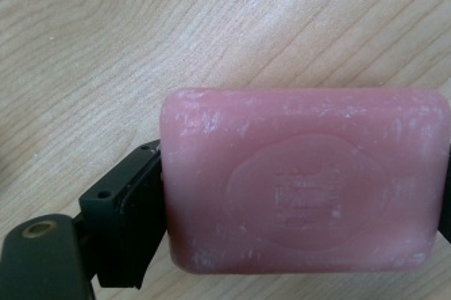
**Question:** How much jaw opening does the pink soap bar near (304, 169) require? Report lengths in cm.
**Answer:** My estimate is 4.4 centimetres.

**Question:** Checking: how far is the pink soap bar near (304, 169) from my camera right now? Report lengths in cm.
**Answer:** 6.6 centimetres, roughly.

